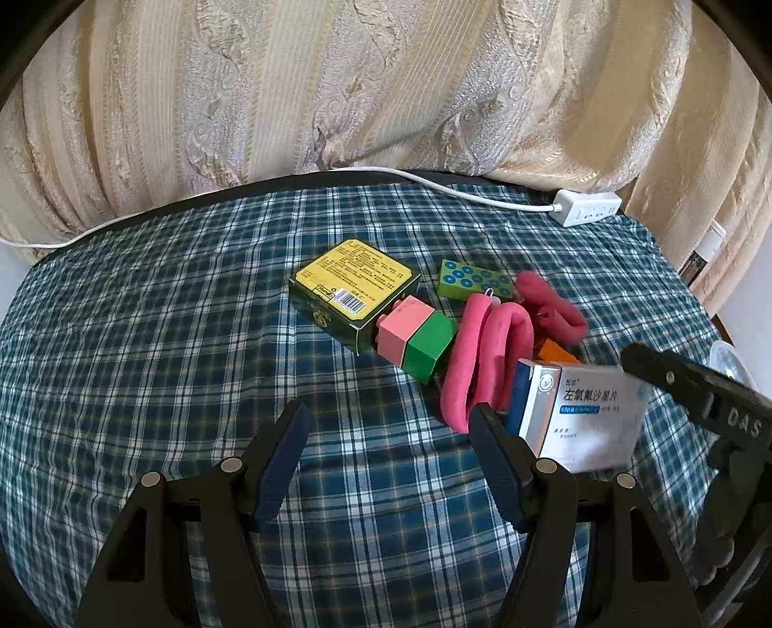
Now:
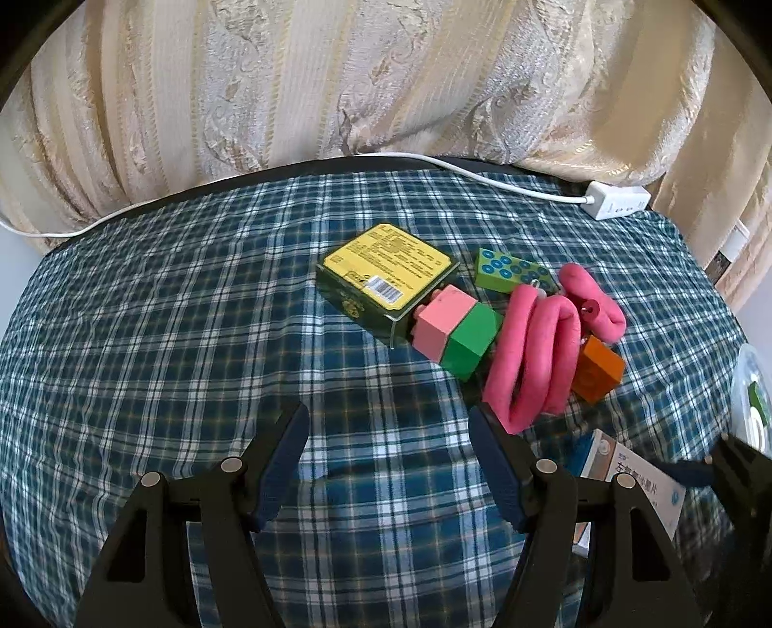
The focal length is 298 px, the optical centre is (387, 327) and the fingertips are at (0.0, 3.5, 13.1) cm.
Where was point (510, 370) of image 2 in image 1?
[464, 373]
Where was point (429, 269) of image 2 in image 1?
[391, 281]
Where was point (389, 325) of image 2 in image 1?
[353, 333]
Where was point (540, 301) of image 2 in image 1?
[493, 308]
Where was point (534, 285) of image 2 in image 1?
[488, 294]
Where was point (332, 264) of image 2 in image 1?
[302, 278]
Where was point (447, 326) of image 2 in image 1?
[405, 333]
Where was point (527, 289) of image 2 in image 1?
[481, 297]
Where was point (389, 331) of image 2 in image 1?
[354, 339]
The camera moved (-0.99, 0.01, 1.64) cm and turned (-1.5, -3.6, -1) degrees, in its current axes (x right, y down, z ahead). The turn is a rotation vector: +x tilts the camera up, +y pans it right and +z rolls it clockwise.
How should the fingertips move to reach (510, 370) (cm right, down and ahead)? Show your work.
Match in image 1: (464, 373)
Lens distortion: too large to triangulate
Depth ≈ 13.6 cm
Right of the camera ≈ 6.0 cm
Down from the camera ≈ 2.1 cm
From the fingertips = (right, down, depth) - fingertips = (6.0, 2.1, 13.6) - (0.0, 3.5, 13.1) = (6.0, -1.4, 0.5) cm
Would closing now pinch that exact spot? no
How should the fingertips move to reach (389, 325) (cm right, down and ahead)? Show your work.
Match in image 1: (353, 333)
Lens distortion: small
With the camera's turn undone = (353, 333) rotated by (1.5, 3.6, 1) degrees = (372, 325)
Shift in x = 372 - 389 = -17 px
Pixels from centre = 372 - 387 = -15 px
Depth = (focal length · move right - pixels from centre · move ahead) / shift = (298 · (-0.99) - (-15) · 1.64) / (-17) = (-295.02 - (-24.6)) / (-17) = -270.42 / (-17) = 15.9 cm
Right of the camera = (x - centre x) · depth / focal length = (389 - 387) · 15.9 / 298 = 0.1 cm
Down from the camera = (y - centre y) · depth / focal length = (325 - 327) · 15.9 / 298 = -0.1 cm
From the fingertips = (right, down, depth) - fingertips = (0.1, -0.1, 15.9) - (0.0, 3.5, 13.1) = (0.1, -3.6, 2.8) cm
Would closing now pinch that exact spot? no
